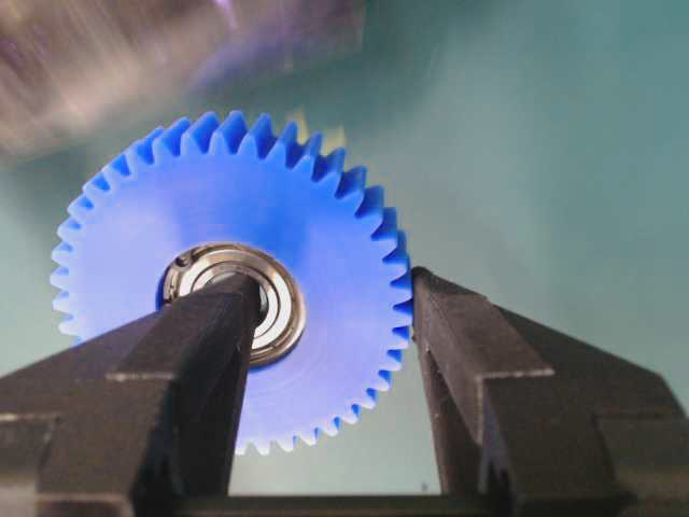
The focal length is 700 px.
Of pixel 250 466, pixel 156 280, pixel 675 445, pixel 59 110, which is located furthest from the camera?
pixel 250 466

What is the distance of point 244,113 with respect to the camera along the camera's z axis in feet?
0.801

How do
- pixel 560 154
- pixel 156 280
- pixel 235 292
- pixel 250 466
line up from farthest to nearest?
pixel 250 466
pixel 560 154
pixel 156 280
pixel 235 292

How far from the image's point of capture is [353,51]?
0.769 feet

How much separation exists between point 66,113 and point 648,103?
19.4 cm

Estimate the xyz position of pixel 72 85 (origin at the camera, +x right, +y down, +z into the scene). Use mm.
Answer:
(-82, -56, 216)

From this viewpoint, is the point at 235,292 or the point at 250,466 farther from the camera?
the point at 250,466

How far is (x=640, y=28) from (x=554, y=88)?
0.032 m

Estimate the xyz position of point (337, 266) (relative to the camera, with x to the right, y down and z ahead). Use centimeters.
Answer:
(-0.1, 0.0, 15.1)

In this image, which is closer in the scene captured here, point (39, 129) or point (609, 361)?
point (609, 361)

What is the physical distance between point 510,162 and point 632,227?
55mm

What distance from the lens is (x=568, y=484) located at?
7.8 centimetres

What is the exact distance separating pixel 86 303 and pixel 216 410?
0.056 metres

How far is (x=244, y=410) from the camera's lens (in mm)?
171

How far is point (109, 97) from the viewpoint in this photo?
0.716 ft

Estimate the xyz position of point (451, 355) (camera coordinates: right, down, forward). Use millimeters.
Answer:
(18, 14, 115)

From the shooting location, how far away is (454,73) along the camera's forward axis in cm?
23.7

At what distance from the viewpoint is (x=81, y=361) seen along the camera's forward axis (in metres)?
0.096

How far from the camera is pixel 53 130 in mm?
224

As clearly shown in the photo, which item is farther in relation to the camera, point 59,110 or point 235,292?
point 59,110

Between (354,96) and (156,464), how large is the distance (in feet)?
0.582

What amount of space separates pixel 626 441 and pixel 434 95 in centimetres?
18.0

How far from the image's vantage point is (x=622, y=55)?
0.768ft
